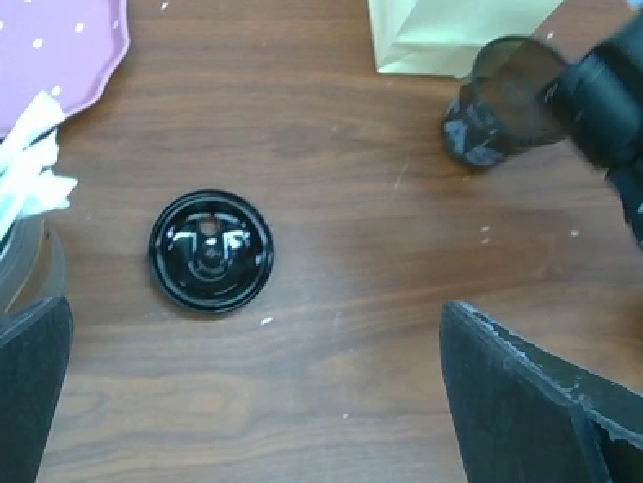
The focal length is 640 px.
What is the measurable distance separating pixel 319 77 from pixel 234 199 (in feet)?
0.474

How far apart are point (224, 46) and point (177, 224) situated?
0.165 metres

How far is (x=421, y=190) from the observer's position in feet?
1.737

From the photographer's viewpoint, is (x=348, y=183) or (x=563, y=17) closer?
(x=348, y=183)

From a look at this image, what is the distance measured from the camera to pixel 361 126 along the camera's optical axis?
1.744ft

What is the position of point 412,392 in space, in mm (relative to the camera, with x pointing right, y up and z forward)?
(67, -112, 484)

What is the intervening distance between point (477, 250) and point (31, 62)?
1.252ft

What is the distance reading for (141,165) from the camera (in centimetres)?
47.8

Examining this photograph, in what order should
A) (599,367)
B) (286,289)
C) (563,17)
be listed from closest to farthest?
1. (286,289)
2. (599,367)
3. (563,17)

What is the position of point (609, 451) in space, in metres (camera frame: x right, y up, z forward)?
(0.034, -0.025, 0.078)

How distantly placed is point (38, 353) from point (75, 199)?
35.9 centimetres

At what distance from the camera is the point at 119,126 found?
48.2 centimetres

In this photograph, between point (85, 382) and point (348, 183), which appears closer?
point (85, 382)

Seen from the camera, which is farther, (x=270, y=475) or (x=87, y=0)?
(x=87, y=0)

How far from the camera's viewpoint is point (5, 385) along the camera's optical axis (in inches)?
4.43

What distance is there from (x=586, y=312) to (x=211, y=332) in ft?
1.009

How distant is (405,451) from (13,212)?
1.069 ft

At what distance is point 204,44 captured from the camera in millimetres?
517

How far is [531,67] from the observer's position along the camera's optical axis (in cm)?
49.6

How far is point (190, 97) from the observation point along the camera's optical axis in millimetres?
502

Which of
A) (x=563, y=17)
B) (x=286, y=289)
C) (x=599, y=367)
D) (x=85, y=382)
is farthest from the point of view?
(x=563, y=17)

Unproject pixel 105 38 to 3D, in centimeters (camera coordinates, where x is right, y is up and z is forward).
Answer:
(-17.1, 16.0, 48.6)

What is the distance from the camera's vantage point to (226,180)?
491mm
